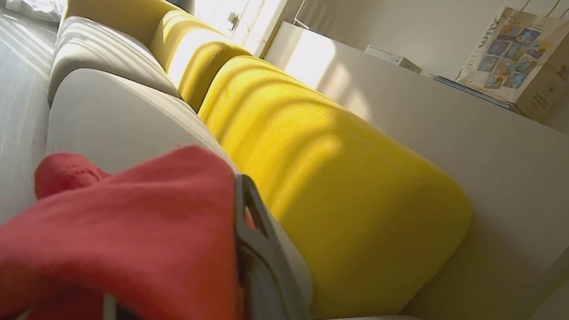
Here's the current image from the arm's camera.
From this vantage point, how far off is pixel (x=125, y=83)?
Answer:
129.8 cm
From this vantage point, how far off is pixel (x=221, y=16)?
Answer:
242.7 cm
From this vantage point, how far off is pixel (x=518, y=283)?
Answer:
94.3 cm
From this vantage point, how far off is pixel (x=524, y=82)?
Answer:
109.3 cm
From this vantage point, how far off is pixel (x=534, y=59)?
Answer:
109.2 cm
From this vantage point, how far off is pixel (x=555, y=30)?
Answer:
107.3 cm
